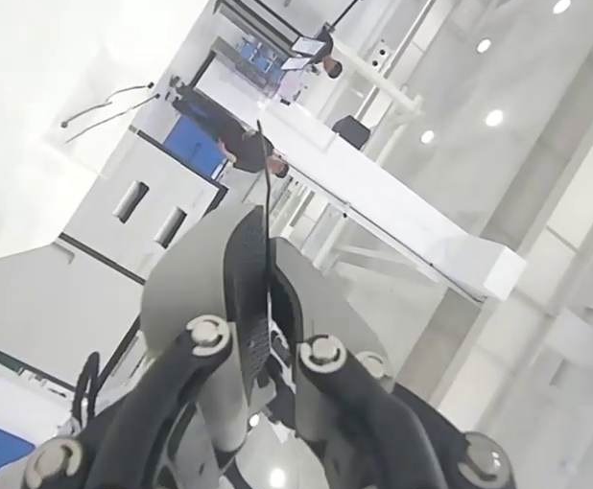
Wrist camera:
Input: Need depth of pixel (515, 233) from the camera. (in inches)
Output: Roughly 186.1 inches from the viewpoint.
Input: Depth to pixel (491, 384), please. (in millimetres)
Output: Around 4238 millimetres.
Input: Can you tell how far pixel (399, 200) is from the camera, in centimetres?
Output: Approximately 439.0 centimetres.
